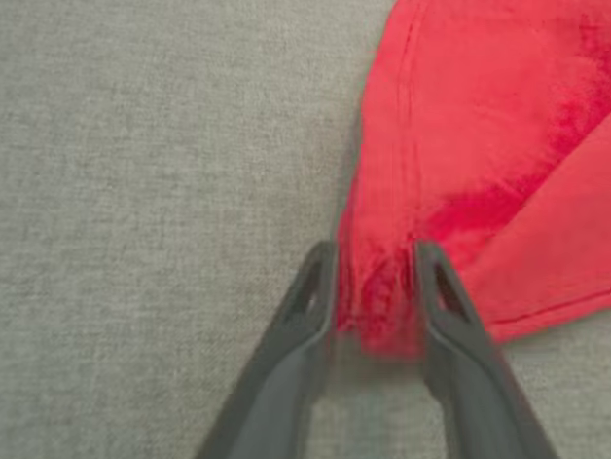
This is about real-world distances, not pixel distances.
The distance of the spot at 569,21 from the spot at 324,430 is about 9.1 inches.
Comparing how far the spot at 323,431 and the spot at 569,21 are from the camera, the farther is the spot at 569,21.
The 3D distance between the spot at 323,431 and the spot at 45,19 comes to 6.9 inches.
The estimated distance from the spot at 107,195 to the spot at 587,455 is 6.0 inches.
